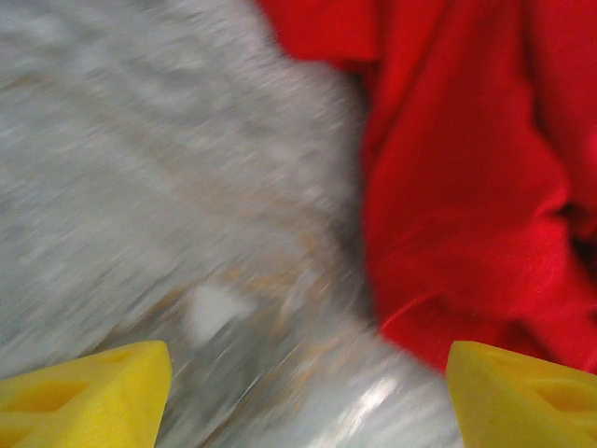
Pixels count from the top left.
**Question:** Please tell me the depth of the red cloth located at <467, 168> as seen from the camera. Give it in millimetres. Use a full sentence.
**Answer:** Measured from the camera, the red cloth located at <467, 168> is 120 mm away.

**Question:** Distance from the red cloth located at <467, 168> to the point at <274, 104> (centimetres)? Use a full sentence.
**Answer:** A string stretched from the point at <274, 104> to the red cloth located at <467, 168> would measure 8 cm.

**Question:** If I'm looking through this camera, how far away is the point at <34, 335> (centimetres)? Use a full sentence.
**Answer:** The estimated depth of the point at <34, 335> from the camera is 10 cm.

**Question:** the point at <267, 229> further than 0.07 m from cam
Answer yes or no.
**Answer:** Yes

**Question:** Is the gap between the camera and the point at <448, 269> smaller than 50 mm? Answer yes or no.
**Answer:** No

